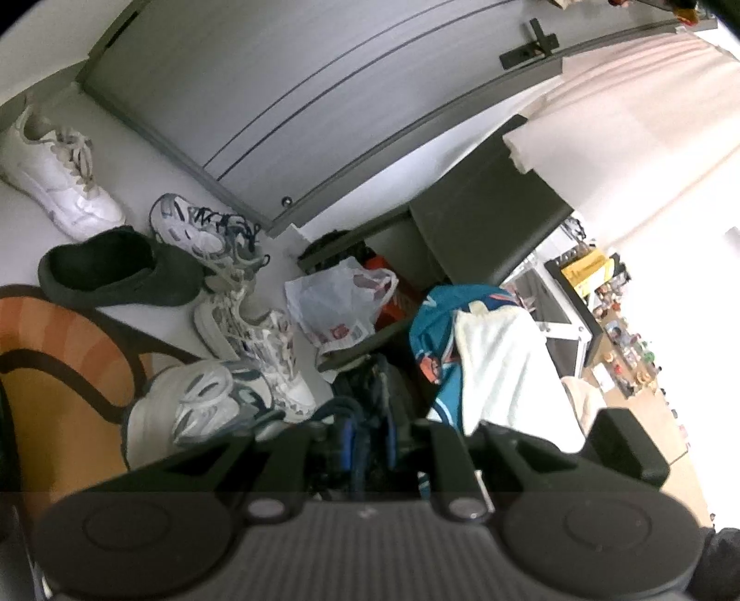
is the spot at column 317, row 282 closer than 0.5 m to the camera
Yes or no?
no
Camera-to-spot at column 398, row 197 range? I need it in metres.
0.95 m or so.
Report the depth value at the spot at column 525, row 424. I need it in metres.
About 0.49 m.
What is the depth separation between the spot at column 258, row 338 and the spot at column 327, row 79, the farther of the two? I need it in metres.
It's 0.11 m farther away.
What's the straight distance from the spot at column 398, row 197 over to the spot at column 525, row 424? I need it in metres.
Best guess: 0.72 m.
